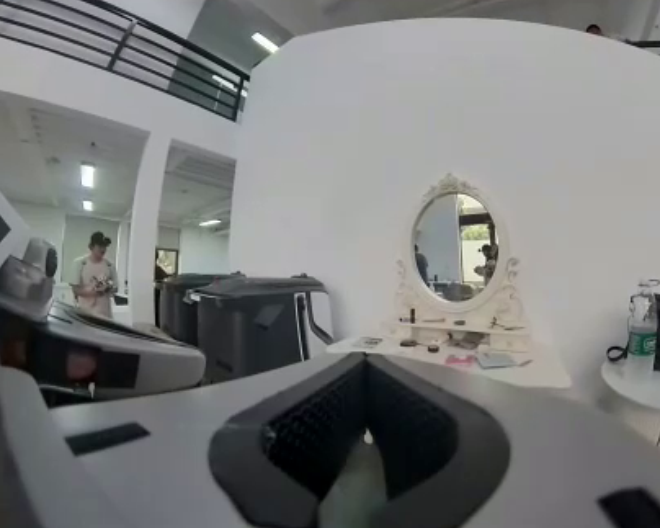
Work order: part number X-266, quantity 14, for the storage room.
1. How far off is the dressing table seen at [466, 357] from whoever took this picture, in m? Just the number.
0.85
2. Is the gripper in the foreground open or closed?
The gripper's fingers are spread apart in a V shape, so it looks open.
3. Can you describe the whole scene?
The camera looks past a grey and black gripper towards a curved-looking white wall, where a cream dressing table with an ornate oval mirror holds small items. Dark lidded bins stand to its left, and a person in a cap and light shirt is further back. A small white table with a green-labelled bottle is at the right, and a black-railed upper level is visible at the top left.
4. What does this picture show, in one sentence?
A wide-angle view over a gripper shows a white room with an ornate oval-mirrored dressing table, dark wheeled bins and a person standing in the background.
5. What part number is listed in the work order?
The part number listed is X-266.
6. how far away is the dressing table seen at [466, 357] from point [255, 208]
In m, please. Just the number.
2.15
